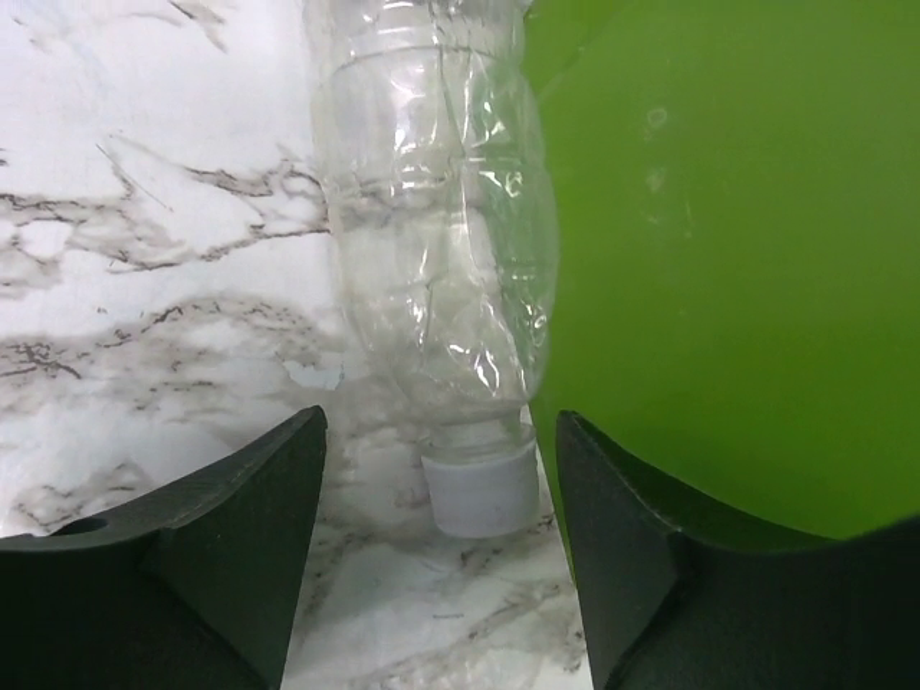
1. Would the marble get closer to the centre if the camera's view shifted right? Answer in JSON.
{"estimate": "no"}
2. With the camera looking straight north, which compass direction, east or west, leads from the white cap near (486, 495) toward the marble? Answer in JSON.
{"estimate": "west"}
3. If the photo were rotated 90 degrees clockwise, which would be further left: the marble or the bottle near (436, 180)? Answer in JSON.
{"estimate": "the marble"}
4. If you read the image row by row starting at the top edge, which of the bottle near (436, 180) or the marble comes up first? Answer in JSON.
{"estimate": "the bottle"}
